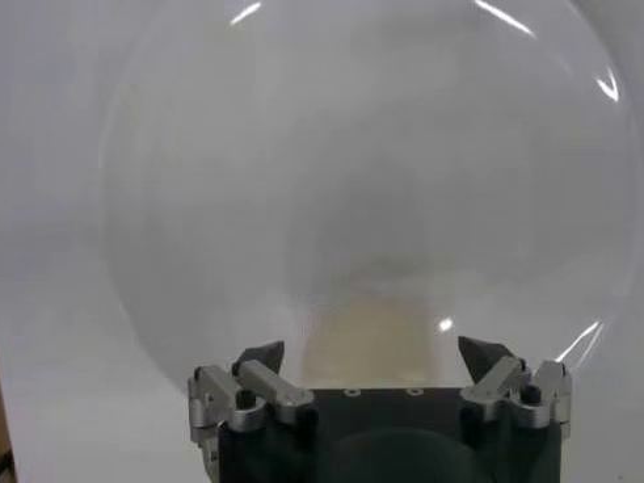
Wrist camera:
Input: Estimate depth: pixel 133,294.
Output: About 0.265 metres
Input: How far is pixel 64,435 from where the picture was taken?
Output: About 0.291 metres
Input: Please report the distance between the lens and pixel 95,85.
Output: About 0.274 metres
